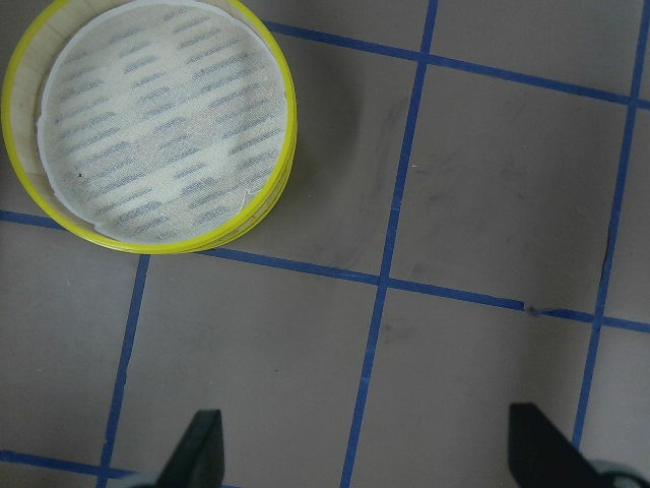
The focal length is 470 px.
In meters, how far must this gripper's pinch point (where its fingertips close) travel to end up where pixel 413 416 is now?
0.36

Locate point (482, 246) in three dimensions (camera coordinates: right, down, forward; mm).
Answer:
(158, 6, 490)

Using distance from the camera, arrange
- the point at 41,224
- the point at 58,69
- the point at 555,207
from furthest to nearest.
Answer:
the point at 555,207 > the point at 41,224 > the point at 58,69

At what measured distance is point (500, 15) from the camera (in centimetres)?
49.2

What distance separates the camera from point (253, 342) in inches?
18.77

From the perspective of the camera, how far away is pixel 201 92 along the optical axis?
39.0 centimetres

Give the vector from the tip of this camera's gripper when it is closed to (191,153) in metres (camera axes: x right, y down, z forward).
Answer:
(-0.127, -0.133, 0.230)

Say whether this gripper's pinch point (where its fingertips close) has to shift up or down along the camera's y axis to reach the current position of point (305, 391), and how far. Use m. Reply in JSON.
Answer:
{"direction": "down", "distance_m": 0.094}

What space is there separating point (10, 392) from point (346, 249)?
363 mm

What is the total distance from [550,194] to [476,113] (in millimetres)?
116

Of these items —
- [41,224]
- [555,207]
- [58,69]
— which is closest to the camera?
[58,69]

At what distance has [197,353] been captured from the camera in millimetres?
473

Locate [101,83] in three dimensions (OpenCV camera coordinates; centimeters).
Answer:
(-18.9, -12.9, 38.4)

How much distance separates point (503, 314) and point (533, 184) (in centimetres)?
14.0

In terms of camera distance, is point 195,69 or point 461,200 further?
point 461,200

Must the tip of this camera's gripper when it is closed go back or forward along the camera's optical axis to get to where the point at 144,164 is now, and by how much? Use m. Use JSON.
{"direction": "forward", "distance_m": 0.227}

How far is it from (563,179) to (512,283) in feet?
0.40

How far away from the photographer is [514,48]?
0.49m

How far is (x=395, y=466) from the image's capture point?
1.593ft

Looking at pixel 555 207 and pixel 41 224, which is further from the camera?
pixel 555 207

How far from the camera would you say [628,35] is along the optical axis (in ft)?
1.64

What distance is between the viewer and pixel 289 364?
0.48m

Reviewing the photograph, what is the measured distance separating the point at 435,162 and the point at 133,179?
291mm

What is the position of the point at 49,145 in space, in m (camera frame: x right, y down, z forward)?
(-0.226, -0.076, 0.375)

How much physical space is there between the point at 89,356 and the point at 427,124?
41.4 centimetres

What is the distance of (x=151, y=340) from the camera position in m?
0.47

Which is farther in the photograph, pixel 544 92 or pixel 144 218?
pixel 544 92
